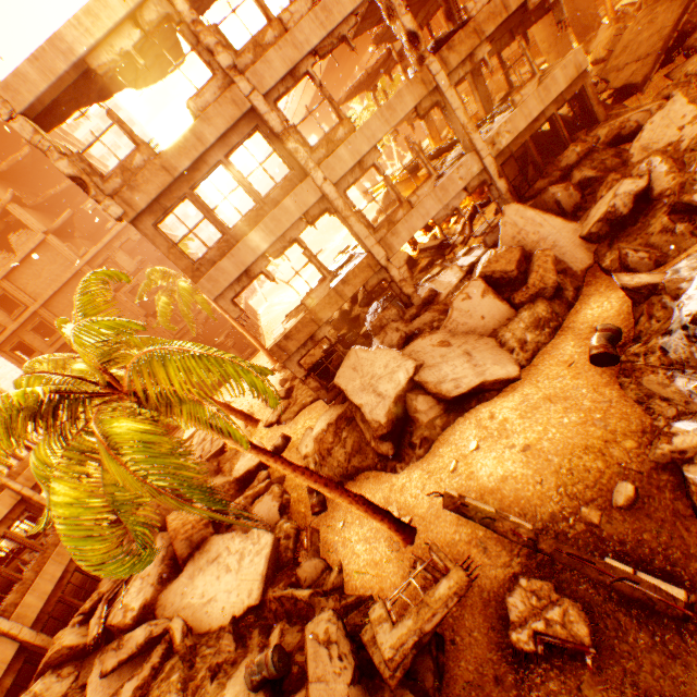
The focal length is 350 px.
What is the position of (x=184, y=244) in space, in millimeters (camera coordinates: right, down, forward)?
(-12125, -7694, 25781)

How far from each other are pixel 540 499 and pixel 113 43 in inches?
567

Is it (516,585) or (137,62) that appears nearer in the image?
(516,585)

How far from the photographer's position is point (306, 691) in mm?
6520

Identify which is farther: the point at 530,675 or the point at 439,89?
the point at 439,89

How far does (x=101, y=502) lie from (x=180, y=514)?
7893 mm

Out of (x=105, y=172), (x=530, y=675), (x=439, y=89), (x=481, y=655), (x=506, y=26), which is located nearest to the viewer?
(x=530, y=675)

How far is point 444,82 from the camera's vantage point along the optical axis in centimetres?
1104

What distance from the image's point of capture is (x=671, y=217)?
27.7ft

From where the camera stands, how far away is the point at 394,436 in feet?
32.9

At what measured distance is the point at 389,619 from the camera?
6.27 meters

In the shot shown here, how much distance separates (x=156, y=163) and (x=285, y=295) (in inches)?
1971

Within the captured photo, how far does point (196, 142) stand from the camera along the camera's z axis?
31.9ft

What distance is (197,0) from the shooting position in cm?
1043

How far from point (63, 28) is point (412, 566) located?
15.1 metres

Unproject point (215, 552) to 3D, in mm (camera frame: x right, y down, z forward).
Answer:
(-4349, 6656, 11359)

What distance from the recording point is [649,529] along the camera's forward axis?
17.8ft

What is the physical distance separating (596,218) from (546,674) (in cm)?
1054

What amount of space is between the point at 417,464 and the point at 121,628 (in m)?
10.2

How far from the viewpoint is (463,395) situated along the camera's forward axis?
30.6 ft

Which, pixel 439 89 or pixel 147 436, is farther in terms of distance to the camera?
pixel 439 89

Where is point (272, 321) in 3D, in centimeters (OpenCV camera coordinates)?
(-905, -319, 4166)

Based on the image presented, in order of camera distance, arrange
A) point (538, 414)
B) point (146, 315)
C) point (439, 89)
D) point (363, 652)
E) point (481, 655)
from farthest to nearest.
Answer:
point (146, 315) → point (439, 89) → point (538, 414) → point (363, 652) → point (481, 655)
